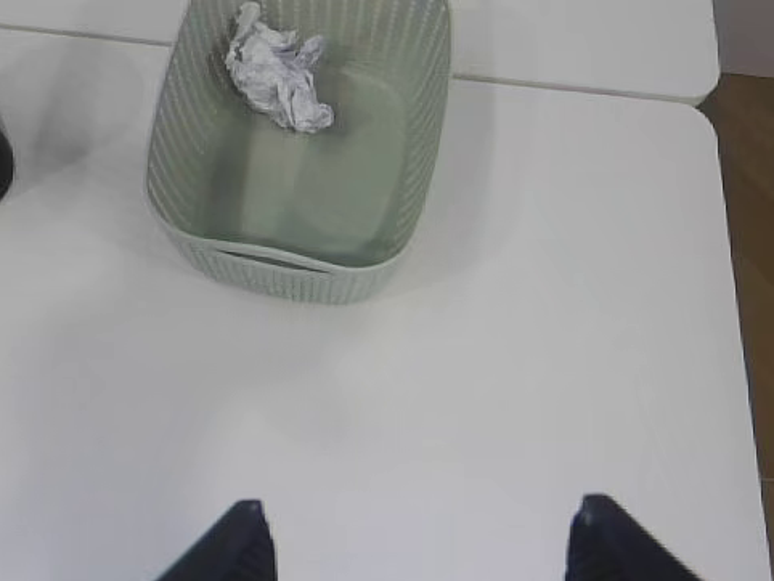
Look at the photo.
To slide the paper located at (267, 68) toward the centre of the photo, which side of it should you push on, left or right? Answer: Left
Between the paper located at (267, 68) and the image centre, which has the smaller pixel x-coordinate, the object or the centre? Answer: The object
